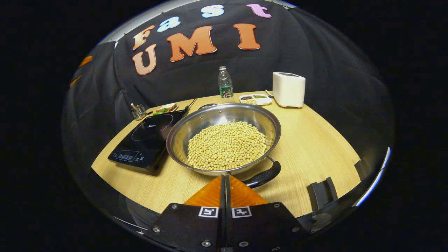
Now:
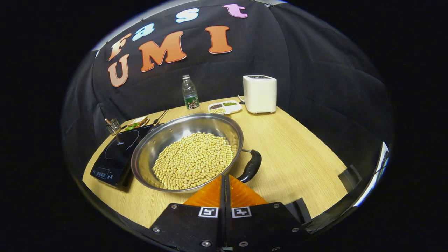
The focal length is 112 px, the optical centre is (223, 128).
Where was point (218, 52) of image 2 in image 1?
[247, 48]
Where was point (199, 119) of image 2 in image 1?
[236, 108]
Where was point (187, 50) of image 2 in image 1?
[217, 44]
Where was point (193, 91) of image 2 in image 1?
[228, 81]
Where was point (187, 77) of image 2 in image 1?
[224, 68]
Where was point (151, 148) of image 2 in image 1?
[187, 131]
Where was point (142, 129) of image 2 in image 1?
[175, 113]
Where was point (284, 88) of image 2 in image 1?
[308, 86]
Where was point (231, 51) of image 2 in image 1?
[259, 48]
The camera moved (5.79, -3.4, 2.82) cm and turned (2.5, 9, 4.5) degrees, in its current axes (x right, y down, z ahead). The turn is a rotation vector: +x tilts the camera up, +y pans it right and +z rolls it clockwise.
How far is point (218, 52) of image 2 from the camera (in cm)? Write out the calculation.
Match in image 1: (247, 48)
Lens distortion: too large to triangulate
Depth by eye ≈ 57.4 cm
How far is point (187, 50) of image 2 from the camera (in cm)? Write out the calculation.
Match in image 1: (217, 44)
Lens distortion: too large to triangulate
Depth by eye ≈ 52.8 cm
